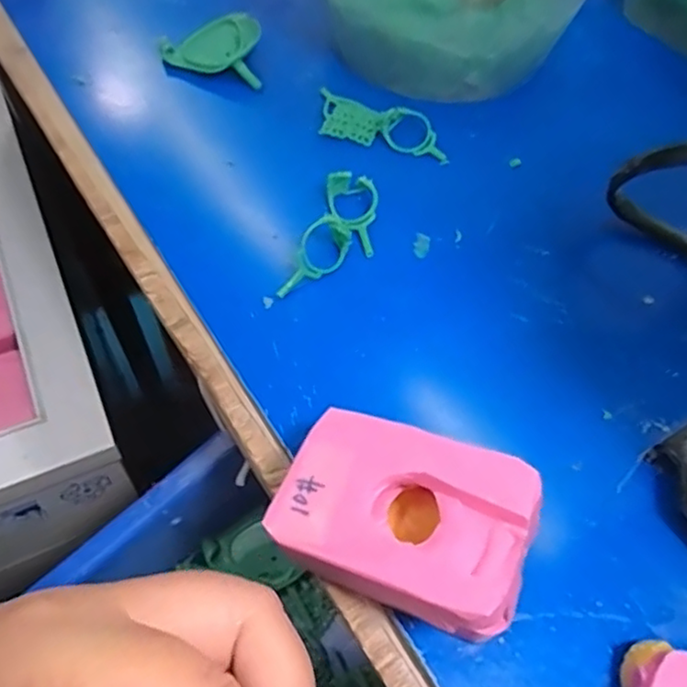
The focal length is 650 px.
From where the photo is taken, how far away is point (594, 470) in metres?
0.230

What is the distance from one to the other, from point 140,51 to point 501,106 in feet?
0.645

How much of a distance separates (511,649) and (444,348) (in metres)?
0.111

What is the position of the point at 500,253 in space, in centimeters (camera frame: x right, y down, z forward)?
(6.9, -4.0, 28.6)

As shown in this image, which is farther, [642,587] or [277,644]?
[642,587]

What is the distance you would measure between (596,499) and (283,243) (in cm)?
16.0

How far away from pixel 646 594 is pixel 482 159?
20.7 cm

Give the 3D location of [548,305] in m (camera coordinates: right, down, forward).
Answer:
(0.086, -0.016, 0.271)

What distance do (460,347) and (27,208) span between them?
38.9 centimetres

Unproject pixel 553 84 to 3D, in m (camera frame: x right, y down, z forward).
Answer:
(0.115, -0.142, 0.356)

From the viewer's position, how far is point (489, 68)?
0.318 meters

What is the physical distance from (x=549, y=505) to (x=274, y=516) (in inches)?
3.77

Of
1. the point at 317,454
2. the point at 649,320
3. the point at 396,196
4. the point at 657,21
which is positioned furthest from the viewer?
the point at 657,21

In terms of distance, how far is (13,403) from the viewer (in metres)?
0.460

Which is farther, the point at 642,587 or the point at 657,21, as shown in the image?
the point at 657,21

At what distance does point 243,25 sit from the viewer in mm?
346

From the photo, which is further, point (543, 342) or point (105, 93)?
point (105, 93)

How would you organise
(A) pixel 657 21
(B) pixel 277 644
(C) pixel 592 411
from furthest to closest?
(A) pixel 657 21
(C) pixel 592 411
(B) pixel 277 644

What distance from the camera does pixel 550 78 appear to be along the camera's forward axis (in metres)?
0.359

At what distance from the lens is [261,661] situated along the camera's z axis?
0.484ft

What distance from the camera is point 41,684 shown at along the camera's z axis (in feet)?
0.407

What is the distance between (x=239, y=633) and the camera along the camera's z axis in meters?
0.149

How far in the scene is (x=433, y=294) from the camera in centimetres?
27.3
